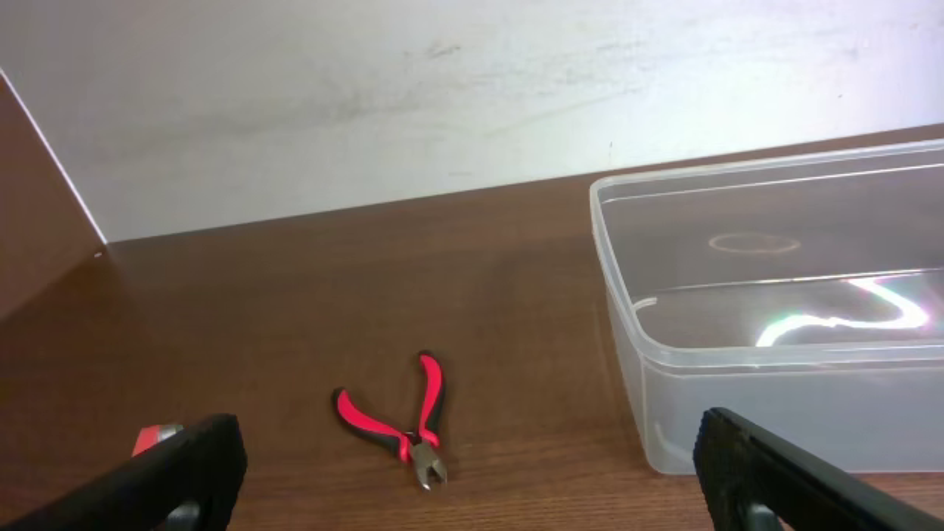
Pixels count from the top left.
Forward distance along the gripper's axis, fingertips to the container at (772, 257)? [cm] A rough figure will do. Number only.
Answer: 26
Exercise: find the lateral displacement from the fingertips to the container at (772, 257). [cm] A rough figure will do. Number only. Use signs: + is right.
Answer: 23
